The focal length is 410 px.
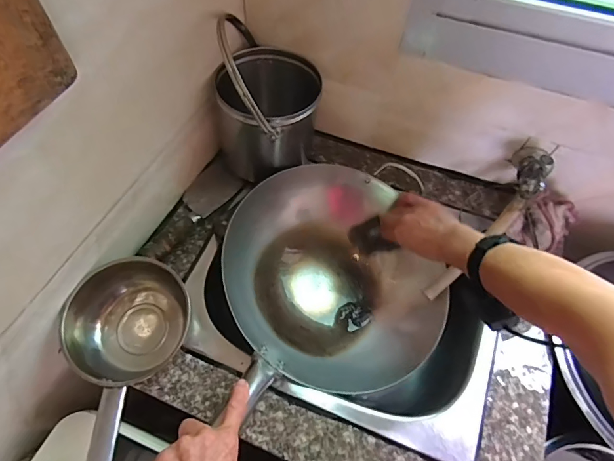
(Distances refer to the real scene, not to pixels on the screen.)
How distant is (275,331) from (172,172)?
0.917ft

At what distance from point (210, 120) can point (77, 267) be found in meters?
0.292

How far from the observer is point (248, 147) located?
0.627 m

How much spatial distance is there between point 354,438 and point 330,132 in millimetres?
477

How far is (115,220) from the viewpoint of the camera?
51.0cm

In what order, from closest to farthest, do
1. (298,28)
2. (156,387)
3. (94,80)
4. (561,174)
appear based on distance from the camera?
(94,80) < (156,387) < (298,28) < (561,174)

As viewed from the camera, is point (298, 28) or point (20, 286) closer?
point (20, 286)

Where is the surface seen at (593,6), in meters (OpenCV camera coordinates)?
(0.313, -0.247, 0.482)

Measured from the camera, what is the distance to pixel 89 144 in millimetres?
423

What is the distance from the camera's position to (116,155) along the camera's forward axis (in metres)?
0.464

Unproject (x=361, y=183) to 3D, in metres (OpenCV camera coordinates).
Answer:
(0.086, -0.076, 0.679)

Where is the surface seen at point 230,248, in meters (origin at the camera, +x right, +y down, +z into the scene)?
(-0.108, 0.025, 0.557)

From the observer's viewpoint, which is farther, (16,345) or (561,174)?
(561,174)

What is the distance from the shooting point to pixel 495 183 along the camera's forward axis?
0.703 m

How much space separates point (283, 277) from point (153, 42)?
37.4cm

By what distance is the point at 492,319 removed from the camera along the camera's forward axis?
0.469 metres

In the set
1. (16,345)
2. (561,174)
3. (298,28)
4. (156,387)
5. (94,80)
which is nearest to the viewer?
(94,80)

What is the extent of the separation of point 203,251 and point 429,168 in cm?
39.9

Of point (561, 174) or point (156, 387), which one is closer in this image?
point (156, 387)

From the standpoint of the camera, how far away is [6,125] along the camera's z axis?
29.7cm

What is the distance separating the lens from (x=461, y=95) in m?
0.587

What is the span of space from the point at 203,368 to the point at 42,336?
200mm

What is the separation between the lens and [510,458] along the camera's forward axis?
0.497 metres
